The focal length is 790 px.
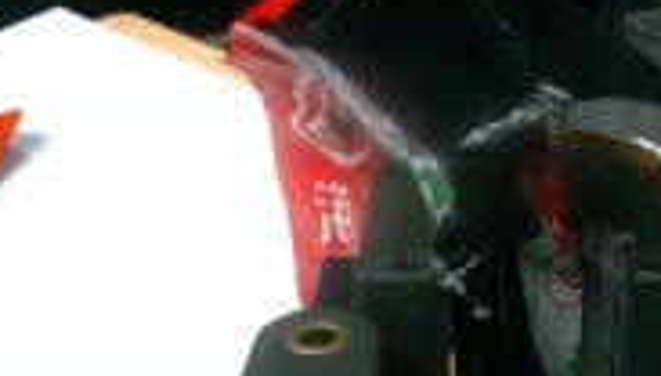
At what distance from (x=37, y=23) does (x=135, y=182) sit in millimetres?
296

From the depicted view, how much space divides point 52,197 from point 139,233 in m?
0.08

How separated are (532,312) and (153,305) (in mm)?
348

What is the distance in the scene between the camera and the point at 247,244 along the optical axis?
0.44 m

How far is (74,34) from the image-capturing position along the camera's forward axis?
2.279 ft

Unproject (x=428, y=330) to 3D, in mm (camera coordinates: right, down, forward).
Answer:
(10, 14, 77)

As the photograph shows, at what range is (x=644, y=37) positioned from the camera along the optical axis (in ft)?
6.08

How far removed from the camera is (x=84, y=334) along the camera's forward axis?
0.40 m

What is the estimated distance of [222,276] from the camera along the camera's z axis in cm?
41.9

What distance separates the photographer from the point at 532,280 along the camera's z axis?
0.08 metres

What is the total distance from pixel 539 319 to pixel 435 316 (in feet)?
0.04

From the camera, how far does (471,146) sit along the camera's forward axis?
8.3 centimetres

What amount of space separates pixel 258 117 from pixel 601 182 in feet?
1.54

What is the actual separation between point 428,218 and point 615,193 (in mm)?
22

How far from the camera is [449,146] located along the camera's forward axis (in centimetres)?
8.5

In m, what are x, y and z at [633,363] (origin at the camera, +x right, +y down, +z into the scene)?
(0.030, 0.018, 0.076)

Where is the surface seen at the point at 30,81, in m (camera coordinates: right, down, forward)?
(-0.227, -0.082, 0.632)

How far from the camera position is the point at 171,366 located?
0.37m
